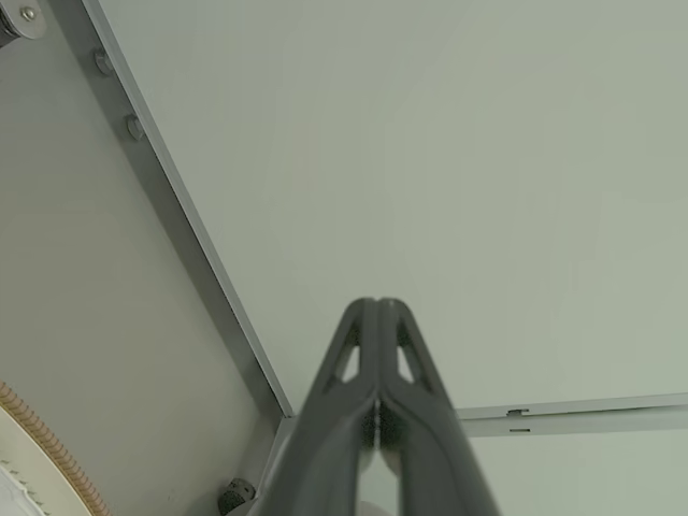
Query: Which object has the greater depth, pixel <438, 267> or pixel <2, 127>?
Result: Pixel <438, 267>.
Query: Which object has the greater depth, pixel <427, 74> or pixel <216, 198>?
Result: Pixel <216, 198>.
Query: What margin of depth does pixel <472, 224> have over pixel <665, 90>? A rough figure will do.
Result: 13 centimeters.
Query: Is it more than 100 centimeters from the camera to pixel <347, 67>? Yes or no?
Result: No.
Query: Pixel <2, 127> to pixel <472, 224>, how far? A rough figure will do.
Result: 55 centimeters.
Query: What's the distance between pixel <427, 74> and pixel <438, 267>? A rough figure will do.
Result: 26 centimeters.
